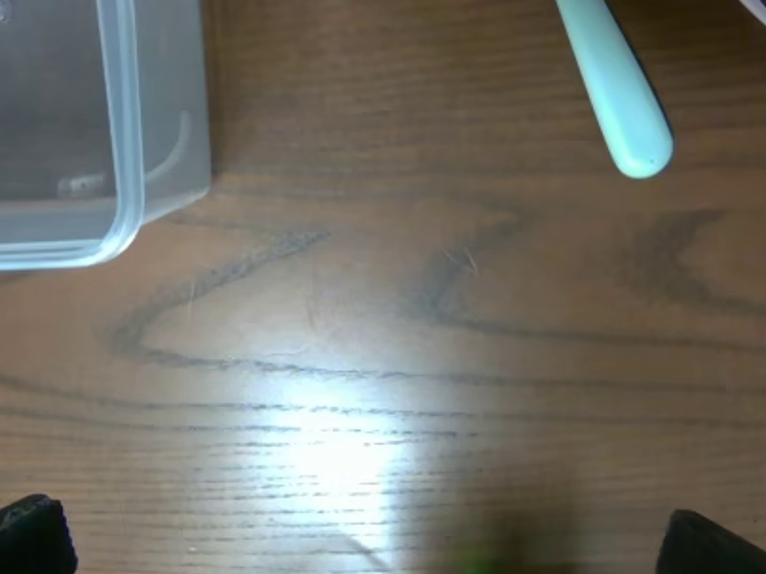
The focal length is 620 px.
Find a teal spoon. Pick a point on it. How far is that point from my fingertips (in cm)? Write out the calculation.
Where the fingertips would meet: at (354, 554), depth ~ 9.5 cm
Teal spoon: at (633, 122), depth ~ 23.0 cm
Forward = object depth - fingertip depth = 23.0 - 9.5 = 13.5 cm
Right of the fingertips ~ 10.4 cm
Down from the fingertips ~ -11.2 cm
Total distance = sqrt(forward**2 + right**2 + down**2) = sqrt(13.5**2 + 10.4**2 + (-11.2)**2) = 20.4 cm
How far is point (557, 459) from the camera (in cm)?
27.8
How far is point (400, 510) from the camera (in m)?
0.29
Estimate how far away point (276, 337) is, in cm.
27.7
